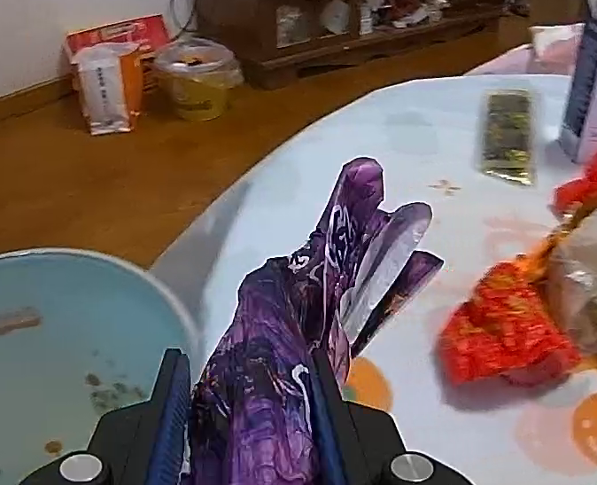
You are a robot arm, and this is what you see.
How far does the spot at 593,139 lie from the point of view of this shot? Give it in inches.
15.1in

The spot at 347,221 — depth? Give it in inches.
6.3in

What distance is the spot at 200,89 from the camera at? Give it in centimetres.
161.0cm

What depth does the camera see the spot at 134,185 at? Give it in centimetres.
143.9cm

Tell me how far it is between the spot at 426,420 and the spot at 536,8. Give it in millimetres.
3501mm

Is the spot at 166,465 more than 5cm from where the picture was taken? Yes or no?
yes

